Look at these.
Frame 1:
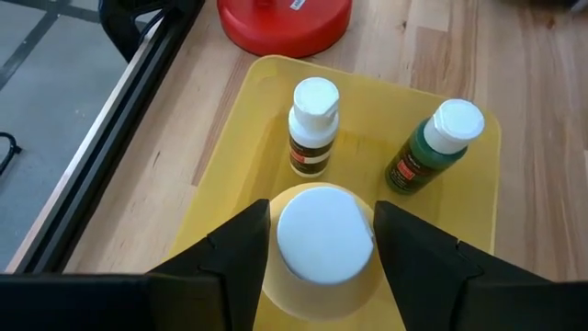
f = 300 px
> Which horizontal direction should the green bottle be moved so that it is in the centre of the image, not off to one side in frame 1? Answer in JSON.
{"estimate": "left"}
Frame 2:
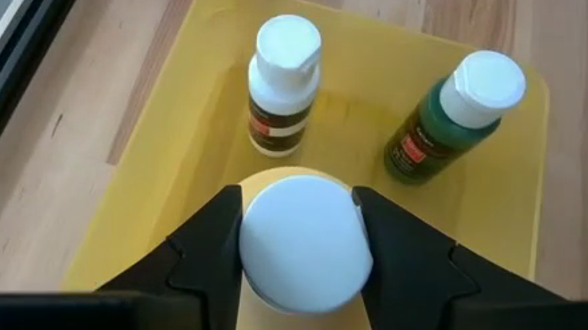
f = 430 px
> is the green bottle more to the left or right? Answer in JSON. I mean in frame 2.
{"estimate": "right"}
